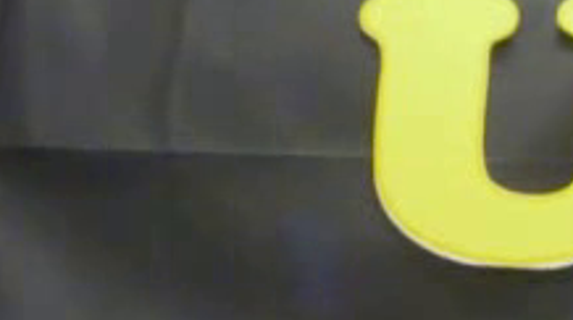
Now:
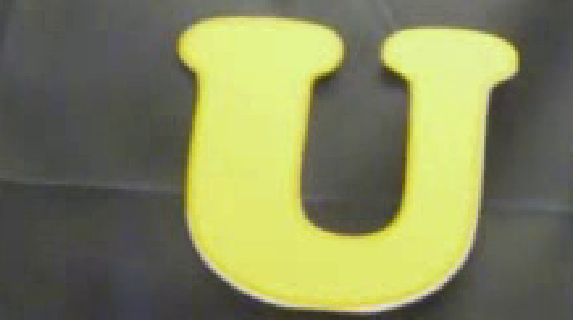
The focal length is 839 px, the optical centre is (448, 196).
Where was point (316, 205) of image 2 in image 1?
[499, 166]
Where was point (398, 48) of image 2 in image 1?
[572, 12]
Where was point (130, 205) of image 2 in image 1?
[316, 172]
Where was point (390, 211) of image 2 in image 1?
[571, 170]
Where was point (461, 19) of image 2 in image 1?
out of view
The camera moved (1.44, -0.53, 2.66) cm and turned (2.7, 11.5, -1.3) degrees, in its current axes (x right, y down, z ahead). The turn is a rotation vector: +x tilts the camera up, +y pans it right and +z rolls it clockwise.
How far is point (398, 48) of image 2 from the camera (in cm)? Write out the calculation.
Same point in image 1: (572, 12)
Lens distortion: too large to triangulate
Estimated depth ≈ 87.0 cm
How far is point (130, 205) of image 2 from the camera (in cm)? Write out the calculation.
Same point in image 1: (316, 172)
Lens distortion: too large to triangulate
Estimated depth ≈ 83.0 cm
